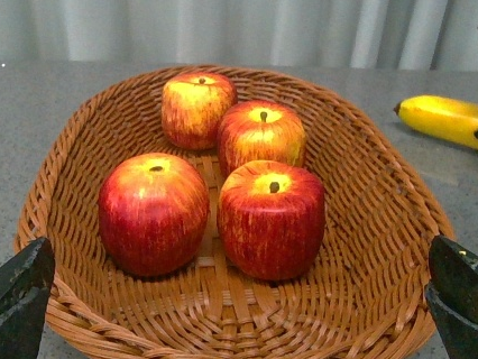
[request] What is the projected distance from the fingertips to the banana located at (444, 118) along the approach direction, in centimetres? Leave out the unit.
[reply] 33.0
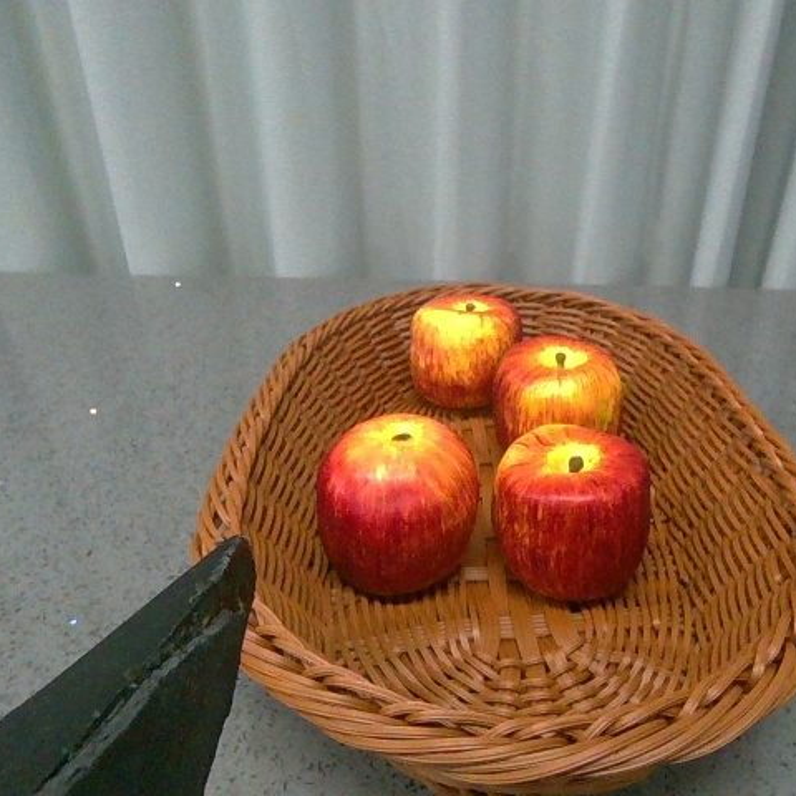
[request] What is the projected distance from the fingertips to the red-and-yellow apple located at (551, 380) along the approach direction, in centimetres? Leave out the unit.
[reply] 20.9
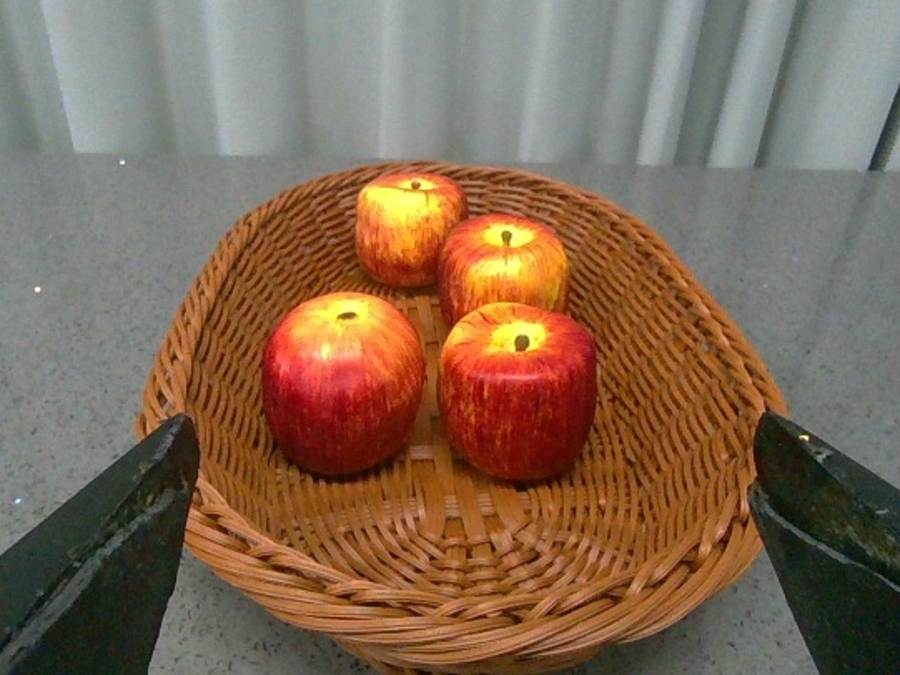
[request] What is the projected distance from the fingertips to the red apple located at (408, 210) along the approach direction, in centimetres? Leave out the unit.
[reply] 27.2
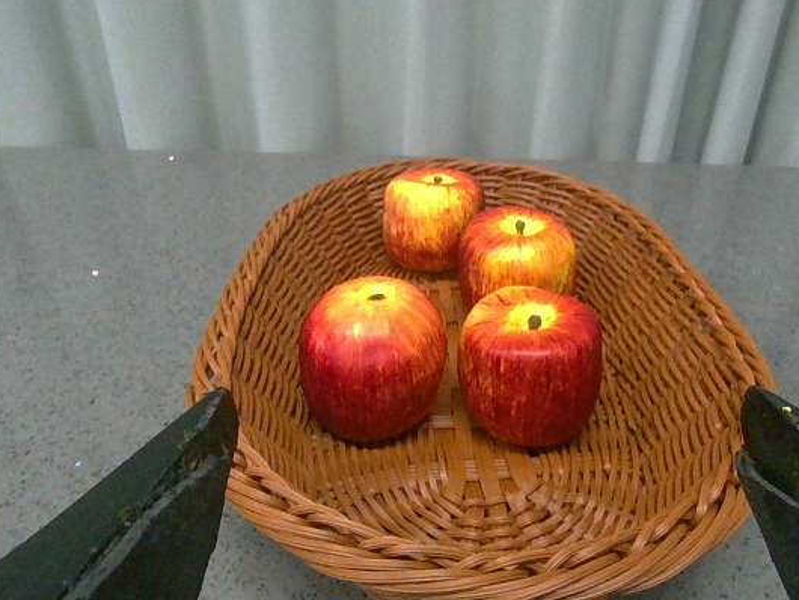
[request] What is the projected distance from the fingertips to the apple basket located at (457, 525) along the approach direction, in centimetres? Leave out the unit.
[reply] 7.9
